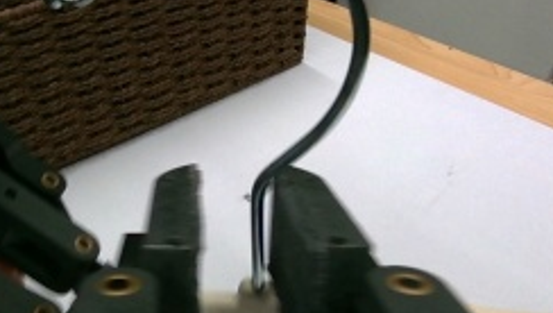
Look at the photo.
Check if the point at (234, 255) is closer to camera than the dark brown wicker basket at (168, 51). Yep
